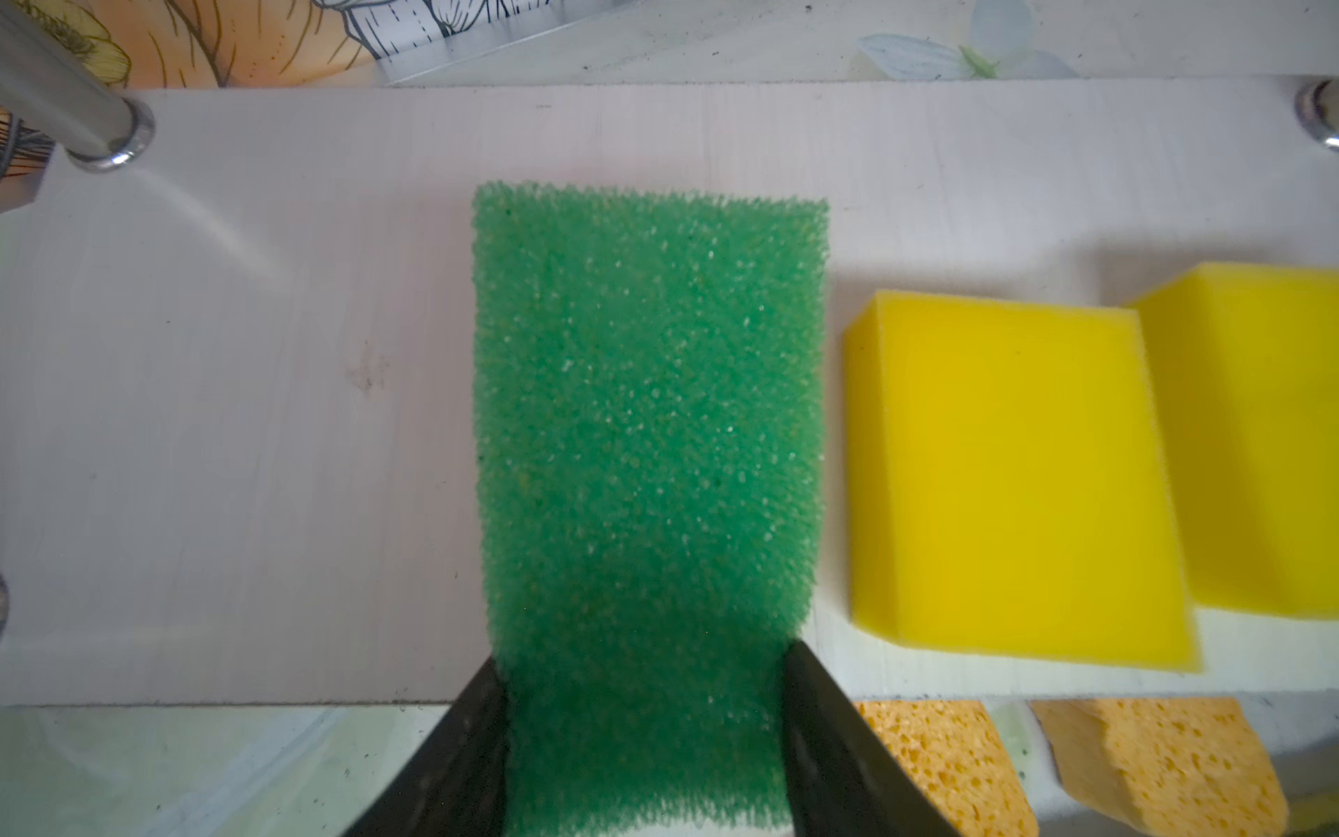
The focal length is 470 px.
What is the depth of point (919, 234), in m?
0.164
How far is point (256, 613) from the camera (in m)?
0.135
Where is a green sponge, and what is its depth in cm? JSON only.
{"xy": [648, 326], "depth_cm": 8.9}
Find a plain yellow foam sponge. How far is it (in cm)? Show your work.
Pixel: (1015, 550)
Opposite edges: (1016, 302), (1024, 655)
Size in the image = sqrt((1024 - 1016)^2 + (655 - 302)^2) = 353 px
Actual size: about 8.4 cm
Distance from the camera = focal length * actual size / size in the image = 470 * 8.4 / 353 = 11.2 cm
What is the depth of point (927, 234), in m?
0.164
